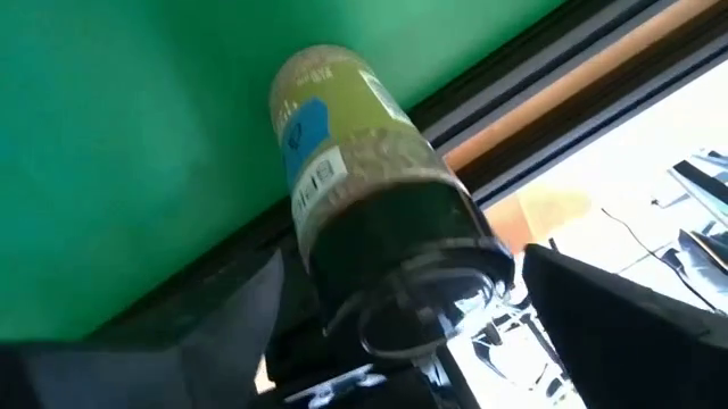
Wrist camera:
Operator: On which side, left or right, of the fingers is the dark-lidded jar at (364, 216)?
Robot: left
